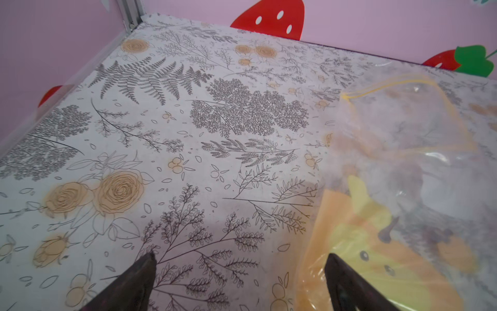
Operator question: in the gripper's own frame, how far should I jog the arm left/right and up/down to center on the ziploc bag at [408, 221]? 6.1 inches to the right / 1.2 inches down
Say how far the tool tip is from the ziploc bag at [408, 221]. 6.6 inches
